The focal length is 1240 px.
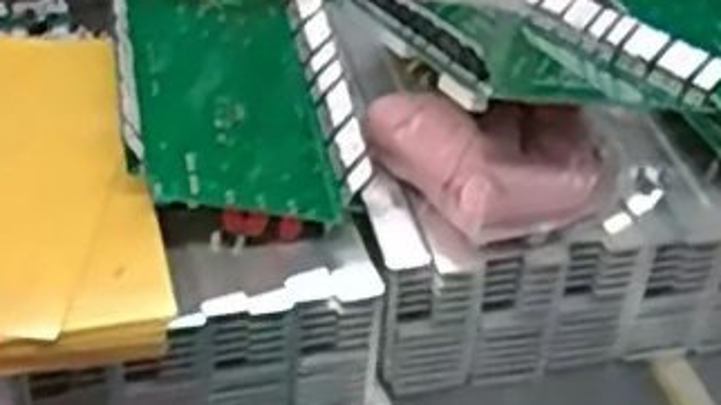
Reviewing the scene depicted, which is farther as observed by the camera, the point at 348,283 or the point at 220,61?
the point at 220,61

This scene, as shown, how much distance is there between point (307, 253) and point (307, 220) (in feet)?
0.07

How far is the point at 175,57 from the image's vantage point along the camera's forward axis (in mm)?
788

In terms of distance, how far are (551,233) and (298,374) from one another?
0.549 ft

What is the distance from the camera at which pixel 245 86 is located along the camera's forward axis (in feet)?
2.59

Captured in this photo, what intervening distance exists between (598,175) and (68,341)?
12.51 inches

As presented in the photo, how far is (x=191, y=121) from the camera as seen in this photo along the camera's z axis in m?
0.74

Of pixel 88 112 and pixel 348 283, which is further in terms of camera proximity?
pixel 88 112

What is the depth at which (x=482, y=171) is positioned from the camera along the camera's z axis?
69.8 centimetres

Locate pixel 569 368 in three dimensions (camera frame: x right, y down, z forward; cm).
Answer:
(13.3, 10.6, 80.4)

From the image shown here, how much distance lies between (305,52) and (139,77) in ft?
0.45

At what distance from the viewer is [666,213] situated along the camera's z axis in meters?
0.76

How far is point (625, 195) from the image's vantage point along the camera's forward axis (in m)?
0.76

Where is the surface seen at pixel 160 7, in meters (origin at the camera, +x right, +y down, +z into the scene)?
(-0.135, -0.131, 0.832)

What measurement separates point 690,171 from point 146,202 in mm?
346

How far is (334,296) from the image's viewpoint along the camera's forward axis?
69.4 cm

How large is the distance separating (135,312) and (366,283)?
144mm

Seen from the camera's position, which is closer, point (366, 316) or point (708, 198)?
point (366, 316)

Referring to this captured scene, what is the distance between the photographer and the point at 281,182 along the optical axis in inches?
28.50

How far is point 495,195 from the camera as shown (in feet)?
2.28

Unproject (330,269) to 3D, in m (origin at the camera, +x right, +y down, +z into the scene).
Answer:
(-0.018, 0.038, 0.713)
